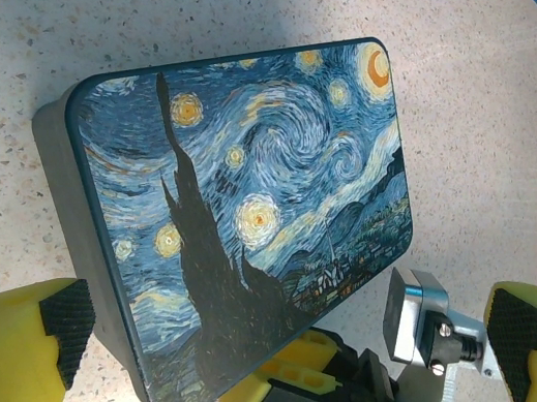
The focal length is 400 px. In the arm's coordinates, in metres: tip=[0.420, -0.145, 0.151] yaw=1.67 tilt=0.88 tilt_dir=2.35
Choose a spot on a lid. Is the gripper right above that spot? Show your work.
Lid: at (260, 206)
Spot straight below the gripper: (160, 256)
Offset right in the image: about 0.044 m
Offset up in the image: about 0.015 m
Image right, in the arm's axes = (cos(yaw), sin(yaw)) = (cos(1.67), sin(1.67)) = (-0.099, 0.995)
Image up, in the arm's axes = (-sin(yaw), cos(yaw)) = (-0.995, -0.099)
Move = offset right * image right + offset up * image up = 0.044 * (-0.099, 0.995) + 0.015 * (-0.995, -0.099) = (-0.019, 0.042) m
Target = tip + move = (0.420, -0.145) + (-0.019, 0.042) = (0.401, -0.103) m
Distance to move = sqrt((-0.019)^2 + 0.042^2) = 0.046 m
Lined up (within 0.02 m)? 0.046 >= 0.02, so no
